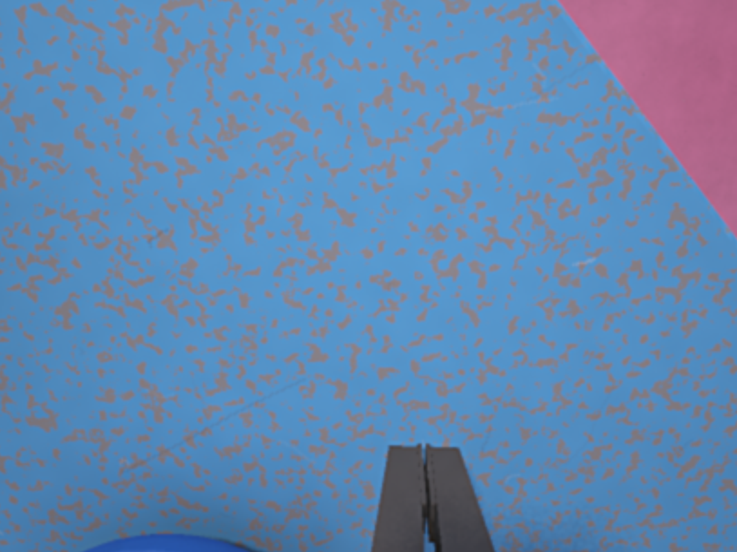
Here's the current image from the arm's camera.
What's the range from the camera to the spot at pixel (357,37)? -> 125 mm
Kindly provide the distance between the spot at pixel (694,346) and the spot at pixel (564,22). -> 94 mm
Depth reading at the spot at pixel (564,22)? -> 123 mm
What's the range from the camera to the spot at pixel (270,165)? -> 135 mm
